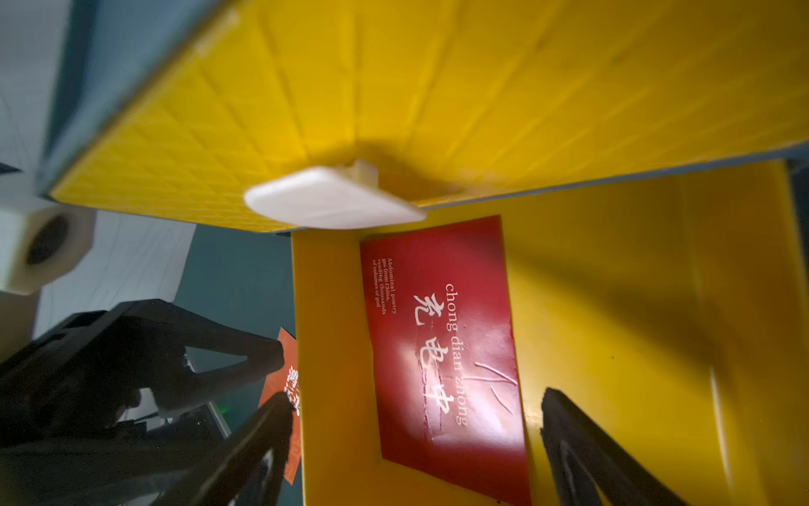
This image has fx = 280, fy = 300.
<question>sideways move needed to align with the gripped red postcard at (x=434, y=273) (cm)?</question>
<answer>Close to 1.5 cm right.</answer>
<question>If the end effector travels 6 cm straight along where it's pointed, does it stop short of the gripped red postcard at (x=434, y=273)?</question>
<answer>yes</answer>
